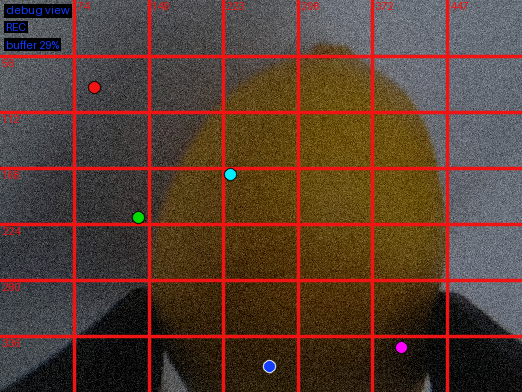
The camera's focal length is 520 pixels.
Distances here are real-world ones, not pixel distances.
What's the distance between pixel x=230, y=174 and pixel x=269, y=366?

3.5cm

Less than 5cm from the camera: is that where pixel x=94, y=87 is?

no

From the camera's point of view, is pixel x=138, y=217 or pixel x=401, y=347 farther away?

pixel x=138, y=217

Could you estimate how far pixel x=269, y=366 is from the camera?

9.5cm

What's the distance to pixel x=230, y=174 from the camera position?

9.3cm

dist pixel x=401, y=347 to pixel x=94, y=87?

8.4cm

